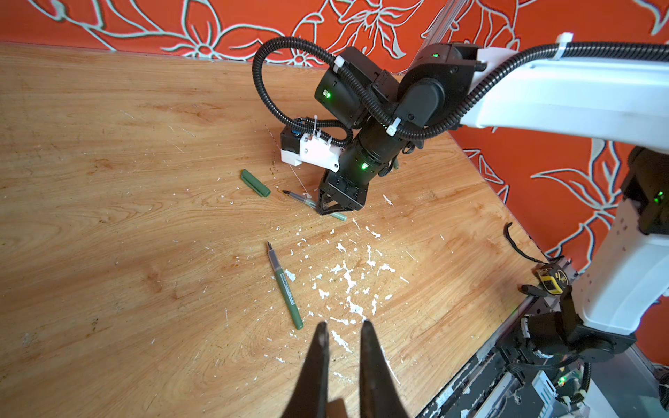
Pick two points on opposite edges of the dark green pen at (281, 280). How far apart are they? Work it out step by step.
Physical size ≈ 12.2 cm
Edge pixels: (267, 242), (299, 328)
Apparent size = √((299 - 267)² + (328 - 242)²) = 92 px
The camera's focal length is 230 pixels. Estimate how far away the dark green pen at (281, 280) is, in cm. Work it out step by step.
Depth = focal length × physical size / apparent size = 230 × 12.2 / 92 = 30.5 cm
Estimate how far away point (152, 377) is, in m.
0.244
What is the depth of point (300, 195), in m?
0.423
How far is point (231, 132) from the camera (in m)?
0.437
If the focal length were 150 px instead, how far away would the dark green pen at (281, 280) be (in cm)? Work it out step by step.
Depth = focal length × physical size / apparent size = 150 × 12.2 / 92 = 19.9 cm
